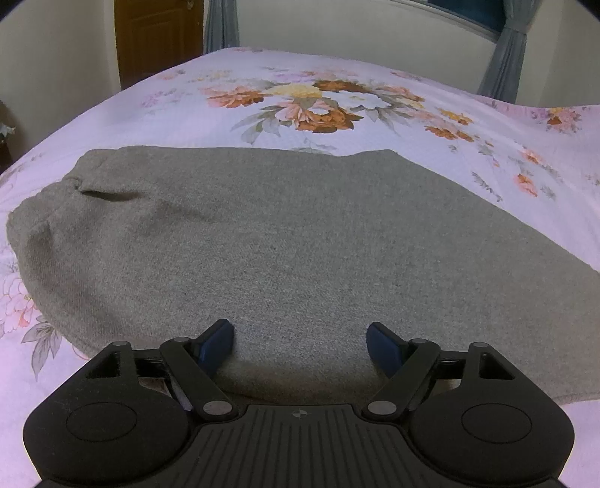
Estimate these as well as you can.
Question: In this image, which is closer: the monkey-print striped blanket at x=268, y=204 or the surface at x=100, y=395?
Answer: no monkey-print striped blanket in view

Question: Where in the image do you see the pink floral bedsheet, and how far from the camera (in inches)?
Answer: x=337, y=98, 17.8 inches

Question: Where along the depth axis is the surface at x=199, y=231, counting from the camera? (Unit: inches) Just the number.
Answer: 7.4

